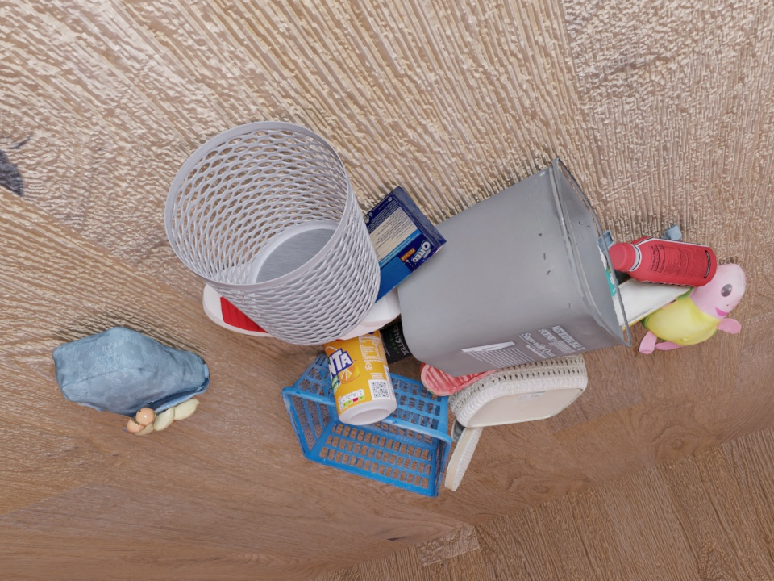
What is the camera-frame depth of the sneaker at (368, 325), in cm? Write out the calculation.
Opposite edges: (203, 307), (399, 315)
Physical span across the line of sight ~ 23.9 cm
Apparent span = sqrt((399 - 203)**2 + (315 - 307)**2) = 196 px
Focal length ~ 740 px
Depth = focal length * physical span / apparent span = 740 * 23.9 / 196 = 90.2 cm
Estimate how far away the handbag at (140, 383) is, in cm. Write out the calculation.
Opposite edges: (56, 347), (191, 399)
Physical span across the line of sight ~ 17.8 cm
Apparent span = sqrt((191 - 56)**2 + (399 - 347)**2) = 145 px
Depth = focal length * physical span / apparent span = 740 * 17.8 / 145 = 90.8 cm
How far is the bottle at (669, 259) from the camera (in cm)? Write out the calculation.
Opposite edges: (609, 255), (716, 268)
Physical span across the line of sight ~ 14.8 cm
Apparent span = sqrt((716 - 609)**2 + (268 - 255)**2) = 108 px
Depth = focal length * physical span / apparent span = 740 * 14.8 / 108 = 101.4 cm
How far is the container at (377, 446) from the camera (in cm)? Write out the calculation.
Opposite edges: (281, 393), (451, 445)
Physical span across the line of sight ~ 29.2 cm
Apparent span = sqrt((451 - 281)**2 + (445 - 393)**2) = 178 px
Depth = focal length * physical span / apparent span = 740 * 29.2 / 178 = 121.4 cm
